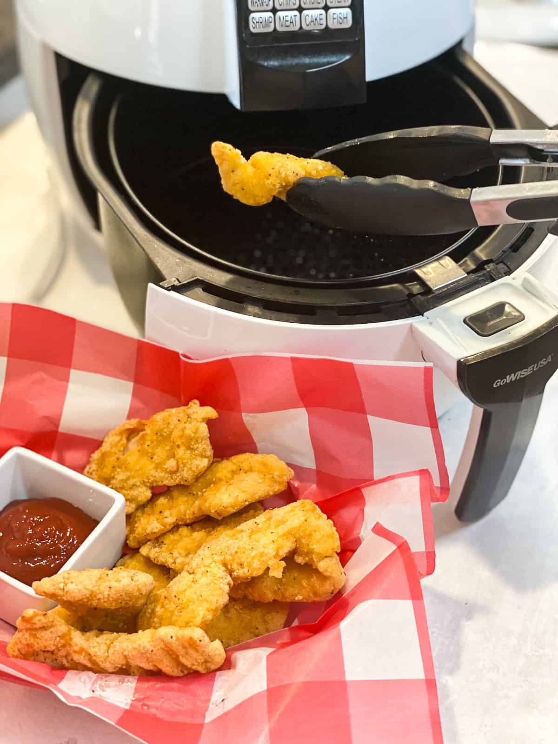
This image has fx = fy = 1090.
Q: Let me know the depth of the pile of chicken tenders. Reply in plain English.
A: 57.3 cm, roughly.
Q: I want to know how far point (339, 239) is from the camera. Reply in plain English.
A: I'd say 66.1 cm.
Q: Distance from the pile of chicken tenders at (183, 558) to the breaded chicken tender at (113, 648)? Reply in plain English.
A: I'd say 7.1 cm.
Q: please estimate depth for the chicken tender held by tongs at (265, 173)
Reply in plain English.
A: Looks like 57.7 cm.
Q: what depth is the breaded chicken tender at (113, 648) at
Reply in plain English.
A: 51.7 cm, roughly.
